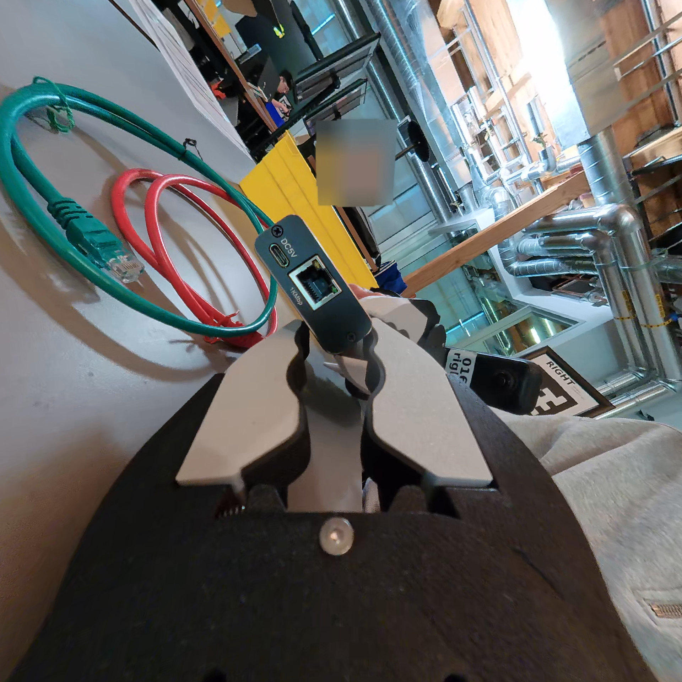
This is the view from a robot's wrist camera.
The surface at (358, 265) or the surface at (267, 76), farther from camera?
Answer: The surface at (267, 76)
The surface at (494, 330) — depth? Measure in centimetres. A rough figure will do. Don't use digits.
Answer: Three hundred ninety-eight centimetres
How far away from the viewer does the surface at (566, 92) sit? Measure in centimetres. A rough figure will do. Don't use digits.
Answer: Two hundred one centimetres
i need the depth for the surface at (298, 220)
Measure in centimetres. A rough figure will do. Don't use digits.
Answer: Eleven centimetres
